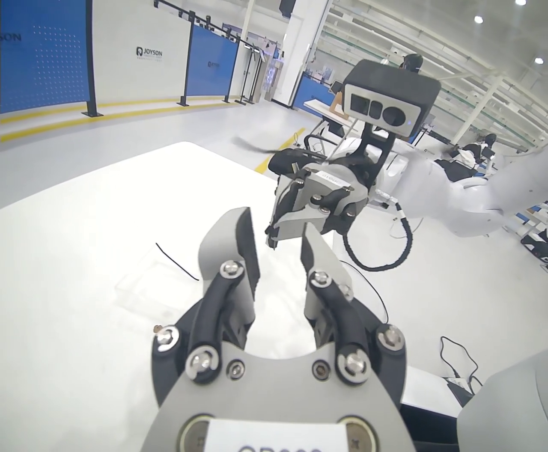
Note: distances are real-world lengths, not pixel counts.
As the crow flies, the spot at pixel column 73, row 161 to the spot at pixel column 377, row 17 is 5.91 meters.
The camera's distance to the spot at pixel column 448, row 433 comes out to 0.39 meters.
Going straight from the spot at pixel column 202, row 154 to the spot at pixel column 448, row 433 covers 1.00 meters.
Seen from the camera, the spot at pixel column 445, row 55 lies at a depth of 3.85 meters.
